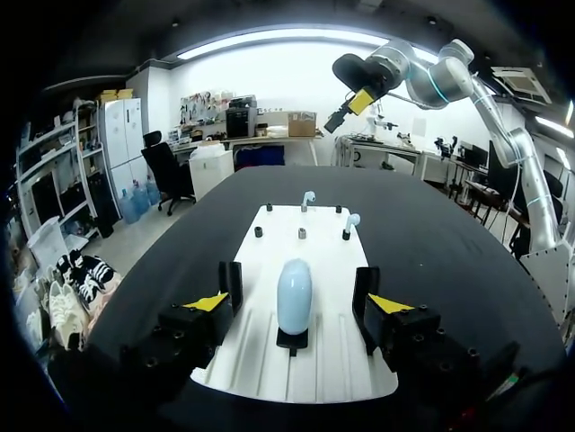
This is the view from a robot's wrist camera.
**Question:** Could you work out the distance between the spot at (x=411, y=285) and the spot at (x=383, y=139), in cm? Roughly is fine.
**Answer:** 261 centimetres

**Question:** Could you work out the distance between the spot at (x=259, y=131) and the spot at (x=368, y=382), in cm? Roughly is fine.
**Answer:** 281 centimetres

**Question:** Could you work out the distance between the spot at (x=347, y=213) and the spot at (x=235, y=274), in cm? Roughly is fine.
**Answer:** 23 centimetres

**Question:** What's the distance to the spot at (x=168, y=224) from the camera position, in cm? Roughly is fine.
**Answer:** 185 centimetres

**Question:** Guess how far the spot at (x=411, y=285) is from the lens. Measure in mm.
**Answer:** 187 millimetres

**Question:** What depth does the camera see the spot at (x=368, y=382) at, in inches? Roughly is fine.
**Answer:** 4 inches

